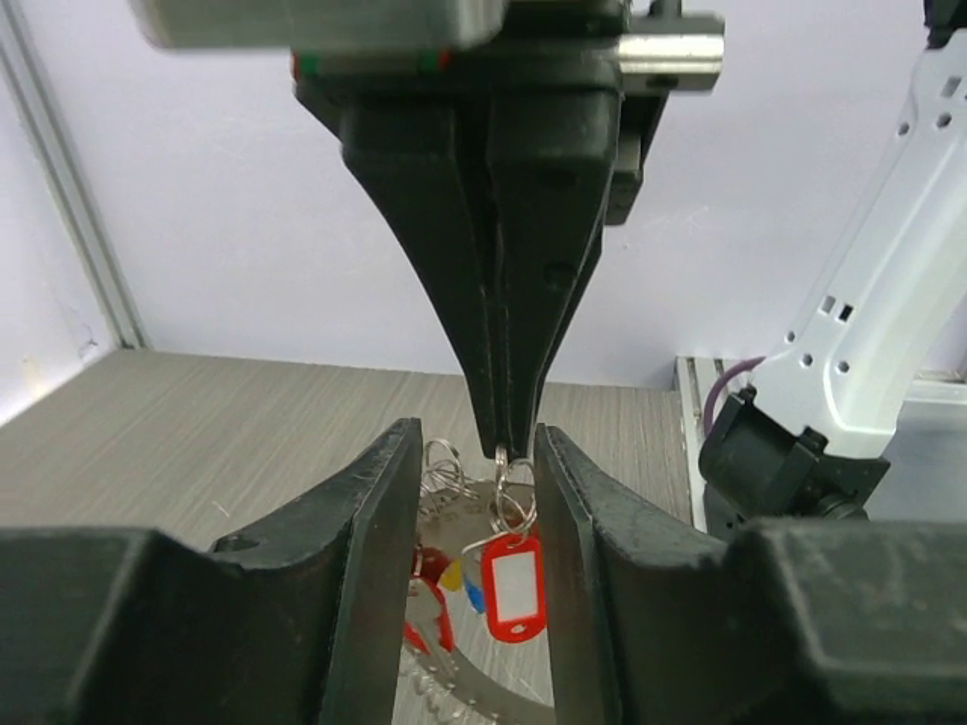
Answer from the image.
side offset the yellow tag near column 447, row 577: Left by 1.0 cm.
the red key tag near column 511, row 559 lateral displacement: Right by 1.1 cm.
